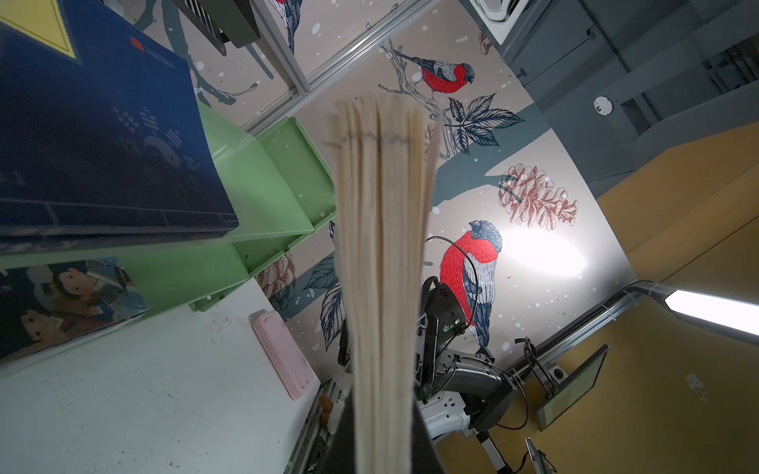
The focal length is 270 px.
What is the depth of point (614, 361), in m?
0.86
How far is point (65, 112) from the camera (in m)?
0.11
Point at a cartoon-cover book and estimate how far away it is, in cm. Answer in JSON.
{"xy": [61, 301], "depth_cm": 20.5}
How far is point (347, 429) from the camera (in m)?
0.07
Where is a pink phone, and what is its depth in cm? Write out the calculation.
Location: (286, 356)
Edge pixels: (263, 314), (305, 391)
Size in pixels = √((305 − 263)² + (391 − 314)²) = 88 px
Actual size ≈ 19.9 cm
Distance from the camera = focal length × actual size / size in pixels = 270 × 19.9 / 88 = 61.1 cm
